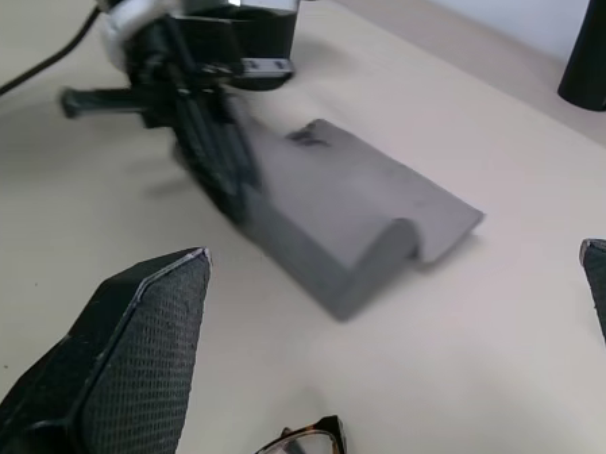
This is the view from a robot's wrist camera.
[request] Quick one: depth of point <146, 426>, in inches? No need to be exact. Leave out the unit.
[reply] 3
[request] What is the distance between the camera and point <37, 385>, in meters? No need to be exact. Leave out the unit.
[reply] 0.06
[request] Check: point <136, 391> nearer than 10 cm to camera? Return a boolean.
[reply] true
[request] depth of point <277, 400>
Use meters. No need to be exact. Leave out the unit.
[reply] 0.22
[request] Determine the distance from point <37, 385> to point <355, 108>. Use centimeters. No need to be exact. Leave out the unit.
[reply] 41
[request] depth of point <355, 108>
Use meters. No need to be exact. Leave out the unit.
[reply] 0.44
